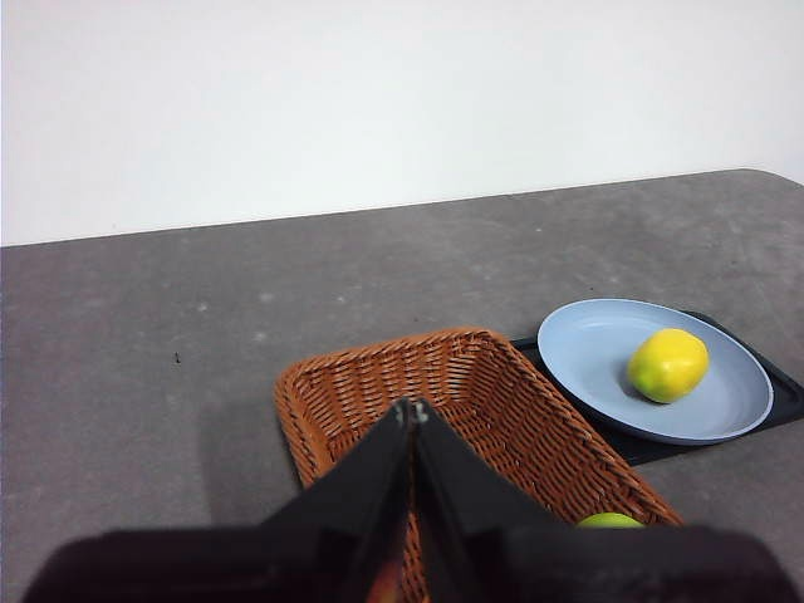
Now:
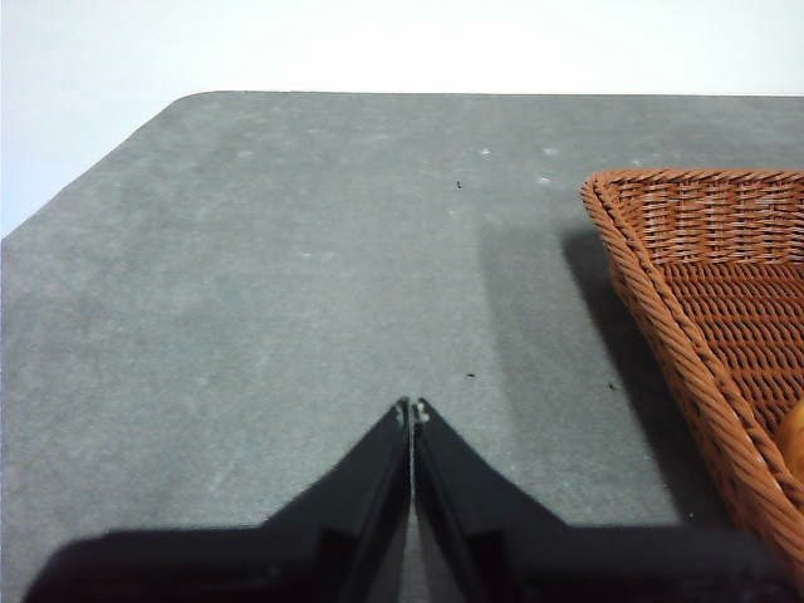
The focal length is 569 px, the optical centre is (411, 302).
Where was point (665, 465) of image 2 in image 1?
out of view
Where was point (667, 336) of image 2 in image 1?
hidden
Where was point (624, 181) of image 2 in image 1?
[311, 371]
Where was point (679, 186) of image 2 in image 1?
[356, 364]
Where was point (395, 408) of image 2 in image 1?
on the gripper
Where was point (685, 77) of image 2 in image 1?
[379, 193]
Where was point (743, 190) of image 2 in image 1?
[406, 356]
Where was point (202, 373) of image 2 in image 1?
out of view
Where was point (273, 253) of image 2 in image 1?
out of view
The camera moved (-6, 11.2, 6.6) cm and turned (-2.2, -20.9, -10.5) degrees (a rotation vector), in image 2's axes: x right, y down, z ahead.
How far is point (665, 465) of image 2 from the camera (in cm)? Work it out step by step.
Match in image 1: out of view, so can't triangulate
Depth: about 25.7 cm
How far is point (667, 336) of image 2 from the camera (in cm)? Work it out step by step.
Match in image 1: hidden, so can't triangulate
Depth: about 23.7 cm
